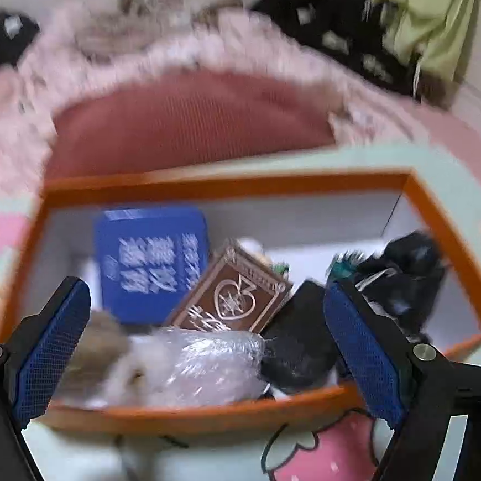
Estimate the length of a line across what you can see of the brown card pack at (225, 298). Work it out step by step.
Actual size ≈ 3.9 cm
Edge pixels: (199, 279), (264, 326)
Apparent size = √((264 - 199)² + (326 - 279)²) = 80 px
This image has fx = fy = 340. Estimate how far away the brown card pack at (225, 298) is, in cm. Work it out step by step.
Distance from the camera = focal length · actual size / apparent size = 340 · 3.9 / 80 = 16.6 cm
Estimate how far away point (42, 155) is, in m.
0.496
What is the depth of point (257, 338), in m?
0.147
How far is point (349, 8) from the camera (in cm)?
99.3
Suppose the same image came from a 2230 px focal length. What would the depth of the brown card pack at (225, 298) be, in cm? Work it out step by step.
Distance from the camera = focal length · actual size / apparent size = 2230 · 3.9 / 80 = 108.7 cm
